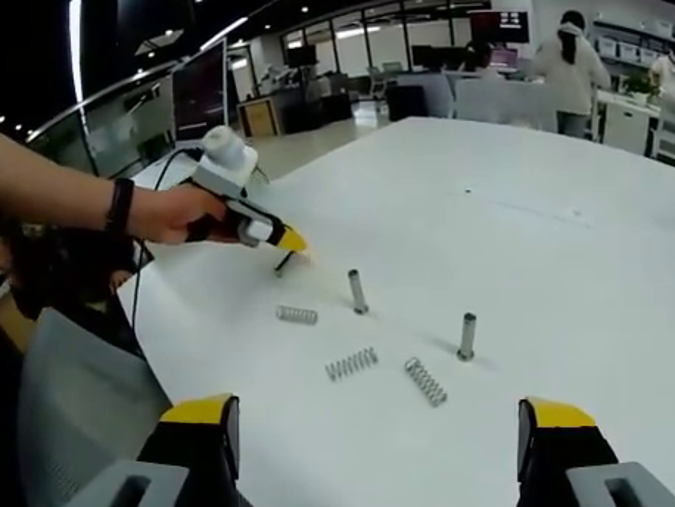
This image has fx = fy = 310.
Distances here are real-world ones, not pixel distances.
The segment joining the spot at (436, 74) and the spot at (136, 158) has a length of 5.56 m.
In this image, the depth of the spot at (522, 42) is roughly 2.19 m.
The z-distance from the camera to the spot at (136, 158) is 5.01 m.
